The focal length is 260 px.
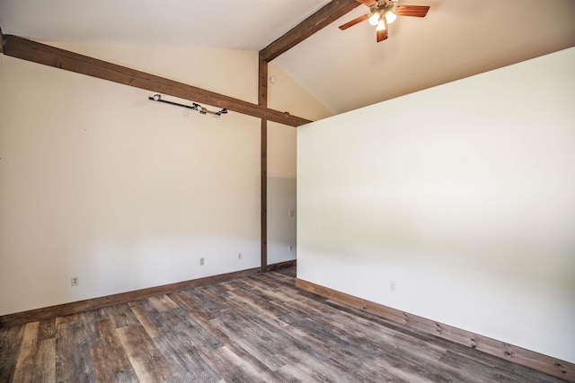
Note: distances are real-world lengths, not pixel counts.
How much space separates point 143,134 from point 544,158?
4.46 m

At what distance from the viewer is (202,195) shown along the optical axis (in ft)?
13.9

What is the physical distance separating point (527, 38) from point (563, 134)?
2.25 meters

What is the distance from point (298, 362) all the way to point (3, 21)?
4339 millimetres

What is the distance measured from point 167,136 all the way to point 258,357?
3.20 metres

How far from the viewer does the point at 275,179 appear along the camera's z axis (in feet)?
17.3

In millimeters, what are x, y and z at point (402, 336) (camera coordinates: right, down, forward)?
(1170, 1486, 2625)

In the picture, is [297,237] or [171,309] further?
[297,237]

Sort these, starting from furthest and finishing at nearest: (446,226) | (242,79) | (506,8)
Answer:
(242,79) → (506,8) → (446,226)

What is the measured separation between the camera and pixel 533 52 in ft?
11.3

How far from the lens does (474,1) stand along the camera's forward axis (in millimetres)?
3143

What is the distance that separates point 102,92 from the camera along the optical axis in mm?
3348

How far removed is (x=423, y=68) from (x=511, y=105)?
2474 millimetres

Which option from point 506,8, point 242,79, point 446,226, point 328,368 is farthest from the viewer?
point 242,79

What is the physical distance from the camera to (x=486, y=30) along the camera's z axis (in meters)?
3.44

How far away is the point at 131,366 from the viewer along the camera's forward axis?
2.14 m

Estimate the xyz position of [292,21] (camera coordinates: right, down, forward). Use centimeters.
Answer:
(8, -264, 397)

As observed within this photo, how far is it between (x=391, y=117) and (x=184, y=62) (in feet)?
10.6

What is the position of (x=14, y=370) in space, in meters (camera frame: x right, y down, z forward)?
(-2.20, 1.45, 2.07)

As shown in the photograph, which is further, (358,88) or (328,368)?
(358,88)

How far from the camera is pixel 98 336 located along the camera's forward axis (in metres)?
2.61

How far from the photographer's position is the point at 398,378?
200cm

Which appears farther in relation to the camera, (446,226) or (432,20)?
(432,20)
